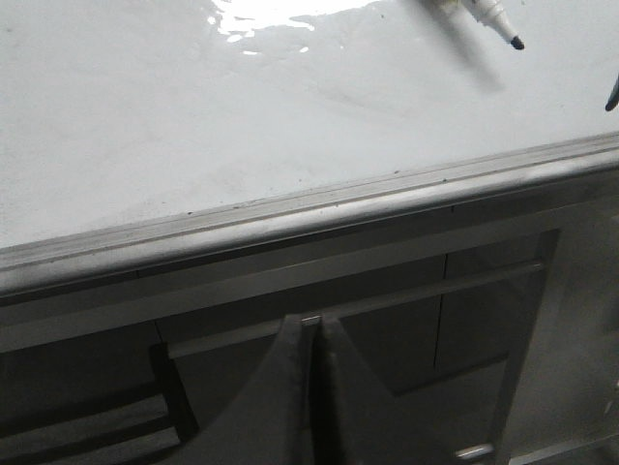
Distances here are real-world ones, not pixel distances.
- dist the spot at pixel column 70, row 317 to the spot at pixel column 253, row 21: 180 mm.
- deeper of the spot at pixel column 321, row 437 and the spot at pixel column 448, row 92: The spot at pixel column 448, row 92.
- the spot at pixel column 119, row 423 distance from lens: 347 mm.
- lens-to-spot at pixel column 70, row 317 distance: 243 mm.
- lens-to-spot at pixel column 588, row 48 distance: 280 mm.
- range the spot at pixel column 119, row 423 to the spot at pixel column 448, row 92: 316 mm.
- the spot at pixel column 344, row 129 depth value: 256 mm.
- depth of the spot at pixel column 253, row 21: 256 mm.
